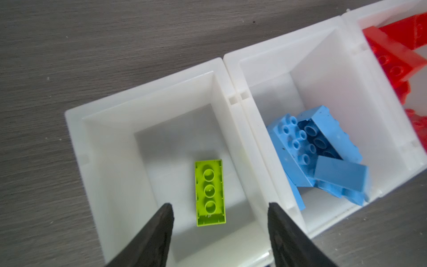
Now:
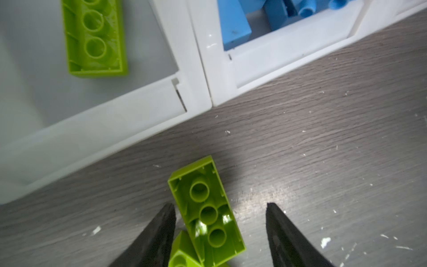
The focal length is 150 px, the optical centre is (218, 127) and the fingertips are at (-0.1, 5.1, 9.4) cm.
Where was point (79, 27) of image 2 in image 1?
[202, 195]
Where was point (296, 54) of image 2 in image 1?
[331, 217]
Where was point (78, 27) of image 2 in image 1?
[202, 195]
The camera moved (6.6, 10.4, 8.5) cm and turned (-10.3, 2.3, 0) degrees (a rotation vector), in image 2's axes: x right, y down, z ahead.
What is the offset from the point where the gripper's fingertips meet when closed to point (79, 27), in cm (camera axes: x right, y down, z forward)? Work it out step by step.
In image 1: (202, 195)
Lens distortion: small, but non-square pixels can throw off triangulation
Depth by eye ~ 10.0 cm
Right of the camera ~ -9.4 cm
Down from the camera ~ -6.3 cm
Offset = (right, down, depth) - fingertips = (-9.4, -6.3, 10.0) - (-0.1, 5.1, 9.4) = (-9.3, -11.4, 0.6) cm
Between the fingers? no
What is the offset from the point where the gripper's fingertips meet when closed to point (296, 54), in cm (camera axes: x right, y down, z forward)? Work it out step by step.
In image 1: (331, 217)
Lens distortion: small, but non-square pixels can throw off triangulation
Depth by eye ~ 9.0 cm
Right of the camera ~ 4.7 cm
Down from the camera ~ -4.1 cm
Offset = (right, down, depth) - fingertips = (4.7, -4.1, 9.0) - (-0.1, 5.1, 9.4) = (4.8, -9.2, -0.4) cm
Between the fingers? no
